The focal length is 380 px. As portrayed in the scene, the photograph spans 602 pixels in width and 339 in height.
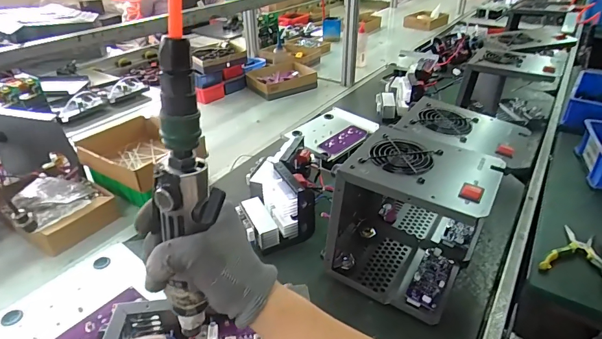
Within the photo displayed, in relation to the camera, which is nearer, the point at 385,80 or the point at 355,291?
the point at 355,291

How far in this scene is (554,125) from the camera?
97.8cm

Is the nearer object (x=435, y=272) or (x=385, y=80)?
(x=435, y=272)

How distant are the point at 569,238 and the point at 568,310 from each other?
129mm

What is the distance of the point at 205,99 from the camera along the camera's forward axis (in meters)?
1.24

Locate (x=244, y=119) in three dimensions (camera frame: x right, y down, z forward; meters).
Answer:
(-0.174, -0.154, 1.167)

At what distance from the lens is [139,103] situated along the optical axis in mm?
1307

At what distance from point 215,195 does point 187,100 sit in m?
0.07

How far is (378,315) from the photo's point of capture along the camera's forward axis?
22.14 inches

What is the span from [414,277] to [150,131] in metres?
0.66

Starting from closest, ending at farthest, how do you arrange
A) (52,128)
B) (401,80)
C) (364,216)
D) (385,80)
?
1. (364,216)
2. (52,128)
3. (401,80)
4. (385,80)

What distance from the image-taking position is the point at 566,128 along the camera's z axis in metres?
0.94

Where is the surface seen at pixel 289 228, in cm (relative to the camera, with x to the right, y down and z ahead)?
(-2.0, 10.4, 67.2)

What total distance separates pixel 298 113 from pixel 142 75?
2.839 feet

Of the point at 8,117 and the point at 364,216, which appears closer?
the point at 364,216

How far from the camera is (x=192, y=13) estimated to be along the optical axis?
0.68 m

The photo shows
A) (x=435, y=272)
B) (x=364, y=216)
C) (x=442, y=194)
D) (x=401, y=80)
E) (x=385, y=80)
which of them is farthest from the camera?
(x=385, y=80)

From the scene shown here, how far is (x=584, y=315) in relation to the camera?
0.61 m

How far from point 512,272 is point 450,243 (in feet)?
0.34

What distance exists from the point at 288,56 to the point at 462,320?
1127 millimetres

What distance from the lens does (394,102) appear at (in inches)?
42.20

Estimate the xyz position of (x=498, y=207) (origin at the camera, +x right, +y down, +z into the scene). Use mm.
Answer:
(372, 72, 719)

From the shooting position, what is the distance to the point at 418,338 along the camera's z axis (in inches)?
20.76
